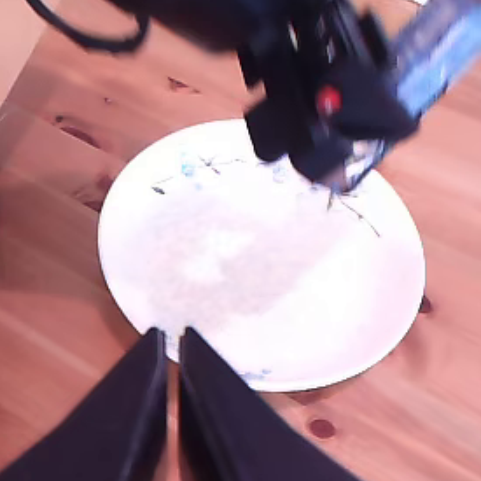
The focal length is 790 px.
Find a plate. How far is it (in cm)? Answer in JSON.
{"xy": [299, 278], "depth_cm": 48.5}
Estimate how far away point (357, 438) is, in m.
0.434
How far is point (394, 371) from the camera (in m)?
0.460
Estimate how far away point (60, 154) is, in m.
0.552
